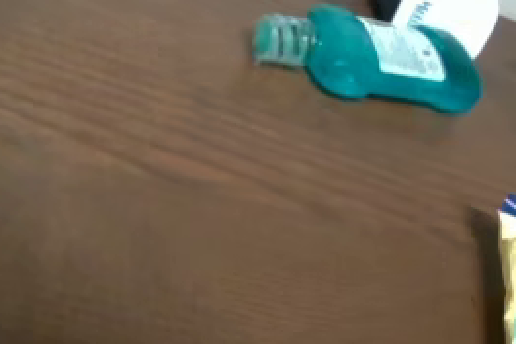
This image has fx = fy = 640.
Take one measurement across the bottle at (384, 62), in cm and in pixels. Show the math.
Real size: about 17.0 cm
Edges: (255, 32), (479, 85)
Size in the image = sqrt((479 - 255)^2 + (85 - 32)^2) = 230 px
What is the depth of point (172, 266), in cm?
28.4
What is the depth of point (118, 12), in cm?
40.6
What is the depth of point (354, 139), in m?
0.409
